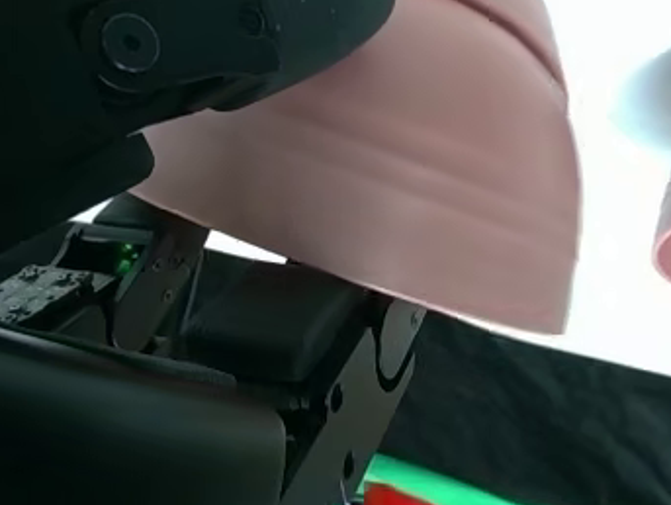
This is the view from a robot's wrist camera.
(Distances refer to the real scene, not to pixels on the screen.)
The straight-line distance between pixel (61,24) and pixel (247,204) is 0.05 meters.
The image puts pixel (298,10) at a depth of 0.11 meters.
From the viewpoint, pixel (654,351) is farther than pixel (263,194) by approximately 0.45 meters.
